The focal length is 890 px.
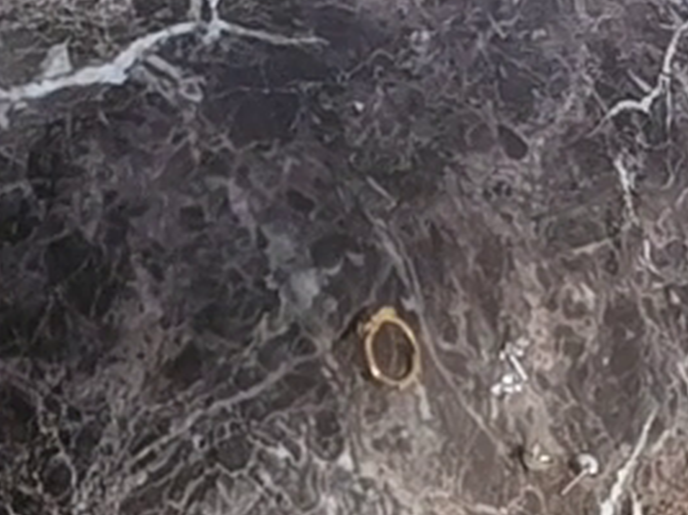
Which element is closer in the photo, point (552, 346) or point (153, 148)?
point (153, 148)

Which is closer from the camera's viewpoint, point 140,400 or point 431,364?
point 140,400

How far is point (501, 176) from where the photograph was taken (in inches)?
13.30

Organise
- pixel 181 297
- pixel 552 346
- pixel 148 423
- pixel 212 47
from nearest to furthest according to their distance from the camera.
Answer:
1. pixel 148 423
2. pixel 181 297
3. pixel 212 47
4. pixel 552 346

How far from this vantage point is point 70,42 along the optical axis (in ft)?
0.789

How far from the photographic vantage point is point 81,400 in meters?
0.203

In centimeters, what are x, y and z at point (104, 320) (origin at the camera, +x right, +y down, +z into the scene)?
(-6.0, 1.5, 21.5)

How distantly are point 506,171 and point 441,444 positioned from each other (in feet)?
0.403

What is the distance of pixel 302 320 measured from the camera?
0.830ft

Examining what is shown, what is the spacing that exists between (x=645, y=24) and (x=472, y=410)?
1.016 feet

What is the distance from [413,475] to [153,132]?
0.407ft

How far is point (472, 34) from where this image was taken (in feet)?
1.205

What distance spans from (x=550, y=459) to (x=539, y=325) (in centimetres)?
5.2

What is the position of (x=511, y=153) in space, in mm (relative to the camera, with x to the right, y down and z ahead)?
(67, -42, 349)

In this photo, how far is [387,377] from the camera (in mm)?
263

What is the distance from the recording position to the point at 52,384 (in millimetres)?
200

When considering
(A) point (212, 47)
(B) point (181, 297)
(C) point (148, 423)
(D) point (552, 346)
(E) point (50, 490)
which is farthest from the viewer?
(D) point (552, 346)

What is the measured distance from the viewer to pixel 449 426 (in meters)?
0.271

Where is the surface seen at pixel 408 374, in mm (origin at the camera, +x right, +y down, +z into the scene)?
(19, 35, 266)

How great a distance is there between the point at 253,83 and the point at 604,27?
0.249 meters

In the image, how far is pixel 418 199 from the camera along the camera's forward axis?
0.996 ft

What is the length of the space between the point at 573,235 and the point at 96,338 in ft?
0.691
